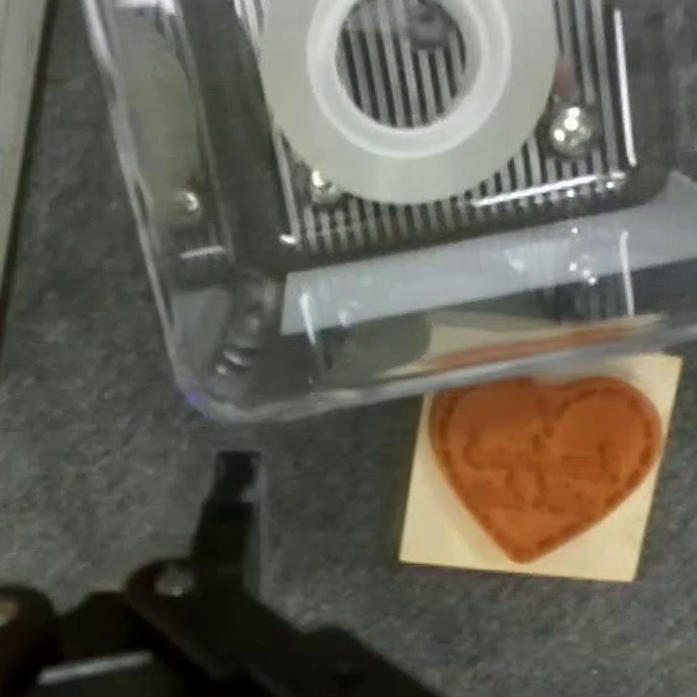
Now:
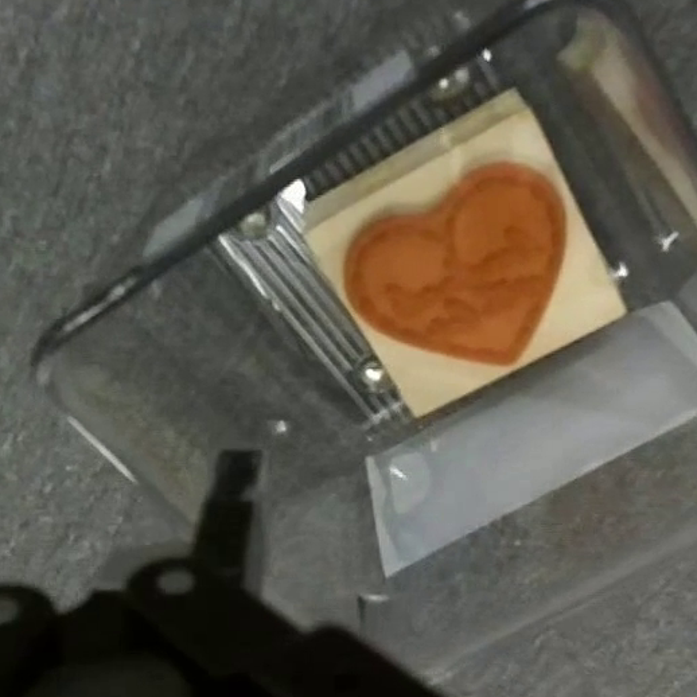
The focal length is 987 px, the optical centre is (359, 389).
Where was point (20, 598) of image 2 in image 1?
on the gripper
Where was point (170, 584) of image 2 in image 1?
on the gripper
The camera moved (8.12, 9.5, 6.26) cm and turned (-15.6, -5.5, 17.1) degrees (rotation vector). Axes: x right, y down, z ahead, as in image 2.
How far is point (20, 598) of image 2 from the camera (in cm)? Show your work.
Match in image 1: it moves with the camera, so can't triangulate
Estimated depth ≈ 10.7 cm
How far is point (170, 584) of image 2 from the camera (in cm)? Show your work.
Match in image 1: it moves with the camera, so can't triangulate
Estimated depth ≈ 11.3 cm
